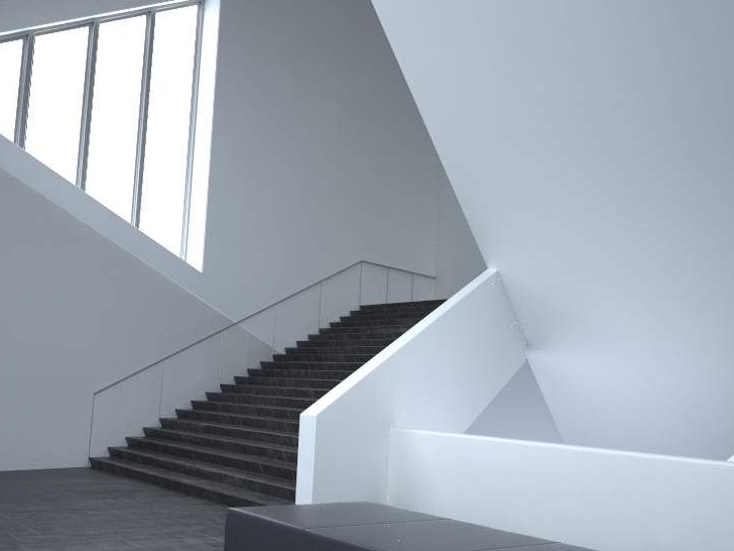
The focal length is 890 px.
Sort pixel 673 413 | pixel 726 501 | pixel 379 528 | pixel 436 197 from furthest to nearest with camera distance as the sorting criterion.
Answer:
1. pixel 436 197
2. pixel 673 413
3. pixel 726 501
4. pixel 379 528

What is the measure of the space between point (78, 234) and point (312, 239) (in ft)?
20.6

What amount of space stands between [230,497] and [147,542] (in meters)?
2.73

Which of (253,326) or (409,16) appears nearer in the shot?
(409,16)

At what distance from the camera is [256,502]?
35.6ft

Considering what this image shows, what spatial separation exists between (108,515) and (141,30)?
418 inches

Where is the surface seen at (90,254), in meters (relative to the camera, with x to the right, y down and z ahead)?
(-4.87, -0.36, 15.69)

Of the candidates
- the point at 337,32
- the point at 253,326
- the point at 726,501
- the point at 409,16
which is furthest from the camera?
the point at 337,32

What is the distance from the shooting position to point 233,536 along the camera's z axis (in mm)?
7219

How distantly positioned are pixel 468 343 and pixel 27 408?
23.9 ft

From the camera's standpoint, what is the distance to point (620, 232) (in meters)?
12.0

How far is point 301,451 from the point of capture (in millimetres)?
10222

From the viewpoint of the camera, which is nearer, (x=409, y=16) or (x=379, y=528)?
(x=379, y=528)

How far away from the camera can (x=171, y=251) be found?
1797 centimetres

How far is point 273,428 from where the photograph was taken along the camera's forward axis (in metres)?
14.3

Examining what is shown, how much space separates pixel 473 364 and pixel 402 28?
5450 mm

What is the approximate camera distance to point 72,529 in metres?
9.24

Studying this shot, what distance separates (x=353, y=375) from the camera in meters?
11.3

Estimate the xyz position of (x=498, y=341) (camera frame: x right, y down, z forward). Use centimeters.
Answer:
(227, 114, 1543)

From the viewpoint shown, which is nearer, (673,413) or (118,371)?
(673,413)

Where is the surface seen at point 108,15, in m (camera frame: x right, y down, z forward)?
(-4.88, -4.89, 16.81)

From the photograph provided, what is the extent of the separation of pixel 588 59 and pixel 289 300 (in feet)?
36.5

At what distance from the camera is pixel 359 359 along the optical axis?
663 inches
